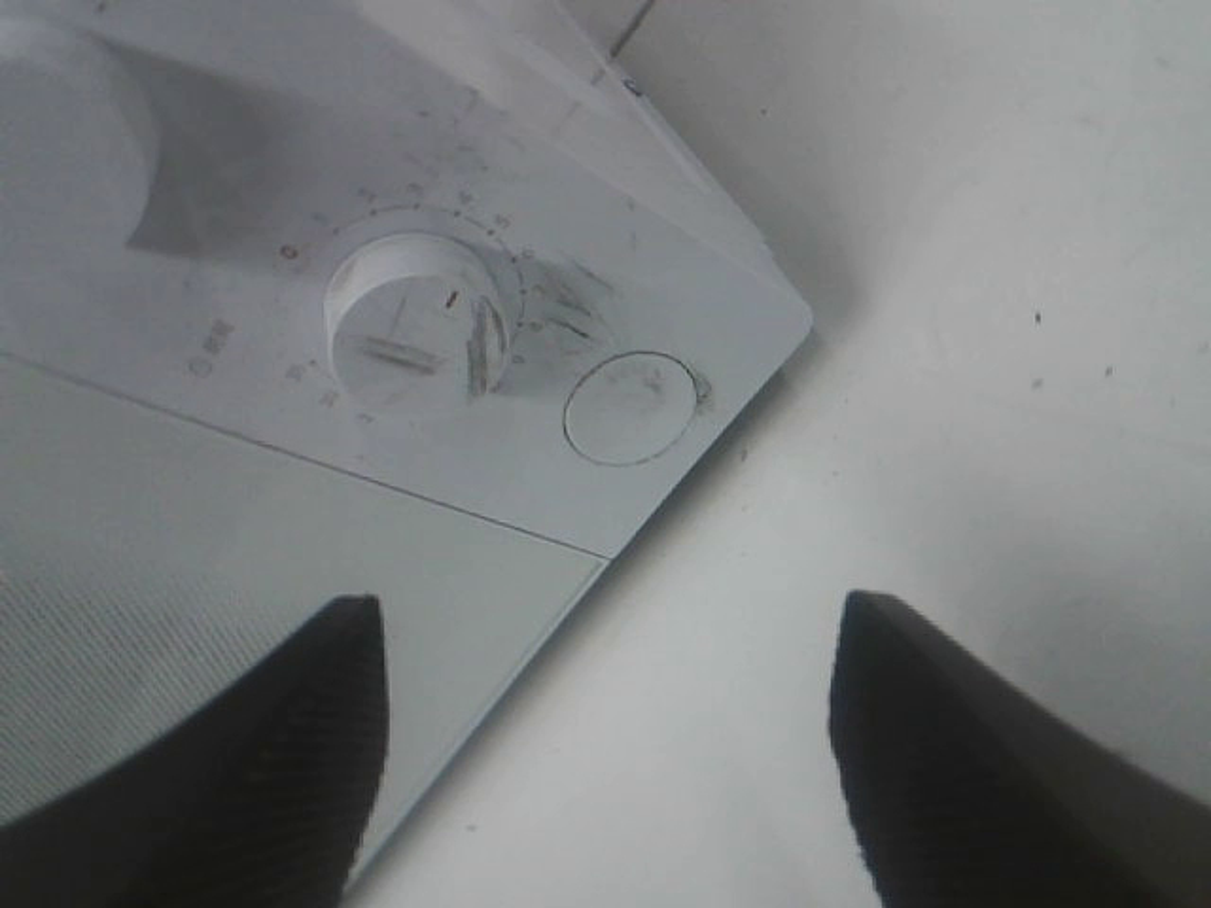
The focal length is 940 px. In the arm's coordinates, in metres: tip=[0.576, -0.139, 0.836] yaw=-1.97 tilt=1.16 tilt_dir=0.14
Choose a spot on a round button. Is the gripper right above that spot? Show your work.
Round button: pixel (629, 411)
Where the gripper would land: (1020, 770)
Offset right in the image ~ -0.059 m
Offset up in the image ~ 0.090 m
Image right, in the arm's axes = (cos(yaw), sin(yaw)) = (cos(-1.97), sin(-1.97)) = (-0.389, -0.921)
Image up, in the arm's axes = (-sin(yaw), cos(yaw)) = (0.921, -0.389)
Move = offset right * image right + offset up * image up = -0.059 * (-0.389, -0.921) + 0.090 * (0.921, -0.389) = (0.106, 0.019) m
Target = tip + move = (0.576, -0.139) + (0.106, 0.019) = (0.682, -0.120) m
Length of the move = sqrt(0.106**2 + 0.019**2) = 0.108 m
Lined up (within 0.02 m)? 0.108 >= 0.02, so no
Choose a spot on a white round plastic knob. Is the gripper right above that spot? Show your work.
White round plastic knob: pixel (422, 322)
Where the gripper would land: (1020, 770)
Offset right in the image ~ -0.048 m
Offset up in the image ~ 0.080 m
Image right, in the arm's axes = (cos(yaw), sin(yaw)) = (cos(-1.97), sin(-1.97)) = (-0.389, -0.921)
Image up, in the arm's axes = (-sin(yaw), cos(yaw)) = (0.921, -0.389)
Move = offset right * image right + offset up * image up = -0.048 * (-0.389, -0.921) + 0.080 * (0.921, -0.389) = (0.092, 0.013) m
Target = tip + move = (0.576, -0.139) + (0.092, 0.013) = (0.668, -0.126) m
Length of the move = sqrt(0.092**2 + 0.013**2) = 0.093 m
Lined up (within 0.02 m)? 0.093 >= 0.02, so no
